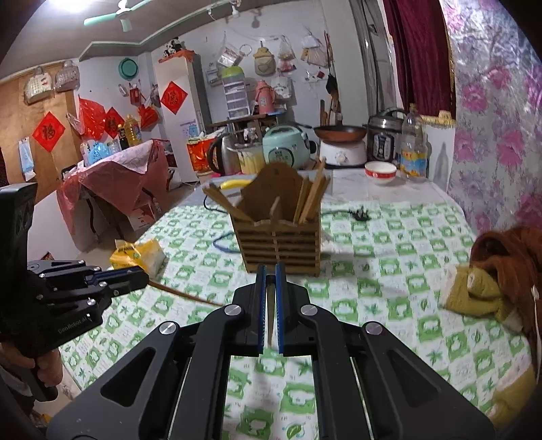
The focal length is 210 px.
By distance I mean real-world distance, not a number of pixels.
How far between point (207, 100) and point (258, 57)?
0.883 meters

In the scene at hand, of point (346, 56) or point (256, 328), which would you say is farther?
point (346, 56)

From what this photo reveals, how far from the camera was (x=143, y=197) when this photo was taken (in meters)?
1.792

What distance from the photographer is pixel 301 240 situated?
0.335 metres

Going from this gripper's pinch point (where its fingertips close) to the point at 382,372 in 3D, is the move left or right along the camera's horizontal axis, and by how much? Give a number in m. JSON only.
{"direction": "right", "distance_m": 0.033}

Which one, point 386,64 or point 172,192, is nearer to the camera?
point 386,64

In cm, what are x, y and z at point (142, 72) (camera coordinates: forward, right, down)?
(206.7, -191.5, -213.5)

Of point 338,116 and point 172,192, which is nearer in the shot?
point 338,116

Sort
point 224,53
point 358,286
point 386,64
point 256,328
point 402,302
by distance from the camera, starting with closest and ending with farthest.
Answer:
point 256,328, point 402,302, point 358,286, point 386,64, point 224,53

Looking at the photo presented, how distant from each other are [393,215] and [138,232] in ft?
6.680

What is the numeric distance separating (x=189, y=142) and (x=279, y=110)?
1.016m

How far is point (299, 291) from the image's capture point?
0.096m

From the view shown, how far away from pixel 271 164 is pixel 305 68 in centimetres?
225.8

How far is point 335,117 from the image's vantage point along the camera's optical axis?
2.043 meters

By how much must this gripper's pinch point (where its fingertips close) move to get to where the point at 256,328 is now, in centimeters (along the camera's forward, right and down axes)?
(-5.9, -0.7, 0.6)

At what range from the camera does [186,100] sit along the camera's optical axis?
6.719 ft

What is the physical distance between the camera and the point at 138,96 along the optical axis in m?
2.152

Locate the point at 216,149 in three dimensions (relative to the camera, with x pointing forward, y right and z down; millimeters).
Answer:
(1075, -304, -371)

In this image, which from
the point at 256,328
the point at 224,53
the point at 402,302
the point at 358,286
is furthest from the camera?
the point at 224,53

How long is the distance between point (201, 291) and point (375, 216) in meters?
0.443

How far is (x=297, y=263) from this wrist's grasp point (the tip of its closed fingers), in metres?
0.241

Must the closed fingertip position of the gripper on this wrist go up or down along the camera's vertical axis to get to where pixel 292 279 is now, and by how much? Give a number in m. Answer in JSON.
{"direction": "down", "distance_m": 0.079}

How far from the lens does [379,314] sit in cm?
26.4

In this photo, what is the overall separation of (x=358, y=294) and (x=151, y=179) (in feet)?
6.670

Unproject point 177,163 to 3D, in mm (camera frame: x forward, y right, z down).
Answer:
(2570, -1279, -722)

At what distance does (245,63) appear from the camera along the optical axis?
199.1cm

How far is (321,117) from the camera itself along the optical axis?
7.153 ft
